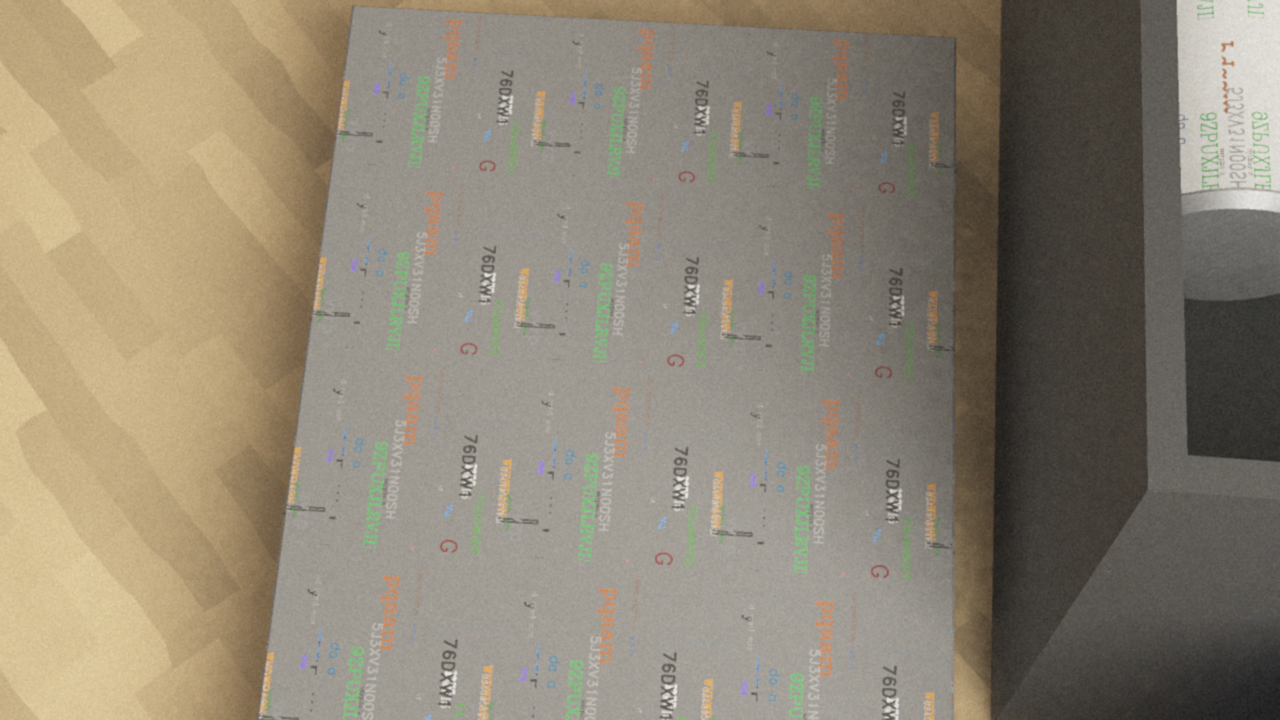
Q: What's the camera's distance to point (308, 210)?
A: 72.1 cm
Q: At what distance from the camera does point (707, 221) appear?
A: 65.7 cm
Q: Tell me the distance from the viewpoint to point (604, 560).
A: 61.4 cm
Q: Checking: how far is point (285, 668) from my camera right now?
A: 60.1 cm
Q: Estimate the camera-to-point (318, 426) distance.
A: 63.0 cm
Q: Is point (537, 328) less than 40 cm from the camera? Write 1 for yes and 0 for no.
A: 0
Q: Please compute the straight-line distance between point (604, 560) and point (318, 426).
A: 9.5 cm
